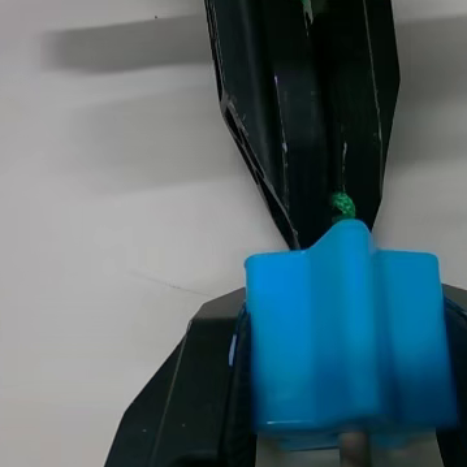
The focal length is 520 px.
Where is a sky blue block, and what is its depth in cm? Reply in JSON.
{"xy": [346, 314], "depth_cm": 7.1}
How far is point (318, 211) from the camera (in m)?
0.089
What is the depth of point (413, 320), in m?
0.077
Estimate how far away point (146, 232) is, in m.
0.107
